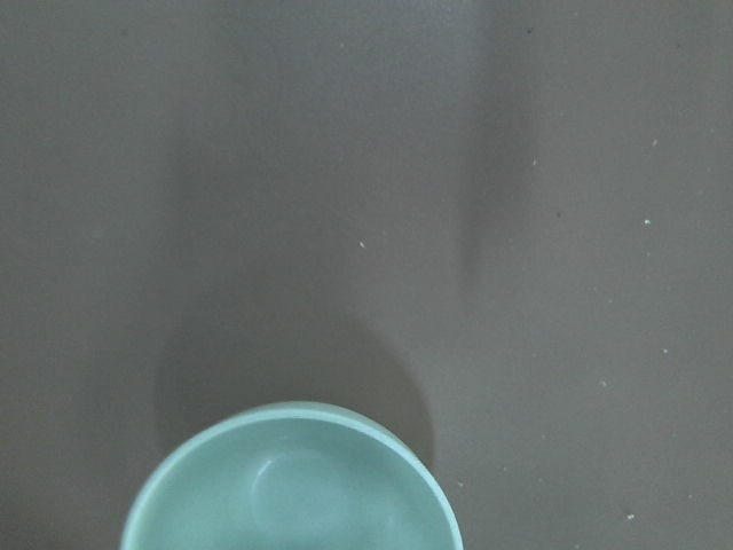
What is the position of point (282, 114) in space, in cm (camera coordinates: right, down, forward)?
(-3.9, -7.3, 24.4)

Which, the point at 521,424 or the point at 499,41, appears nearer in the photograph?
the point at 499,41

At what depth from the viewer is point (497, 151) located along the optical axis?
24.8cm

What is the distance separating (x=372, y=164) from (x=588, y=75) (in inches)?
4.23

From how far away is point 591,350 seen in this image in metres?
0.259

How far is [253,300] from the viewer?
0.831ft

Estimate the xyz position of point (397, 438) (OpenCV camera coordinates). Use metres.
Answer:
(0.015, 0.081, 0.261)

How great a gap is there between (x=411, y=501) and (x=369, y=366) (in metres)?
0.064

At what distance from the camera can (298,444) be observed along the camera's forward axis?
25.5 centimetres

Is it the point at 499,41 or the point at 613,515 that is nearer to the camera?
the point at 499,41

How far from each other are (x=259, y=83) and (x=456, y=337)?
0.151 meters

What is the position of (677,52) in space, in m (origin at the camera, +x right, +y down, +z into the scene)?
(0.143, -0.102, 0.244)

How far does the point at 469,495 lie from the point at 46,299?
0.227m

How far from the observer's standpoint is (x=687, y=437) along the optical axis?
265 millimetres

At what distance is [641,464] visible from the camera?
0.873 feet

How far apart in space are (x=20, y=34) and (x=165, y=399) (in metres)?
0.180

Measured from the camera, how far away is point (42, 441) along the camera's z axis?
0.259m

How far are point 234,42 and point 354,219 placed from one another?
9.6 cm

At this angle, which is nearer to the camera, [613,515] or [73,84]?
[73,84]

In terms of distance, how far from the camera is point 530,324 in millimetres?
257

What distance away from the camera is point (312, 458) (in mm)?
258
